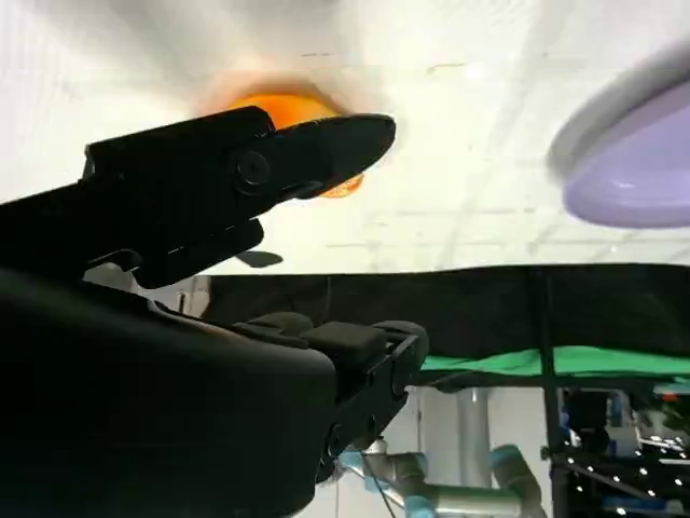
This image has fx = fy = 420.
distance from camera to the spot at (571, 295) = 82.5 cm
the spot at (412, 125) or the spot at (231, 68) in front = the spot at (231, 68)
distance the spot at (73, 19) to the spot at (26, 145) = 14.3 cm
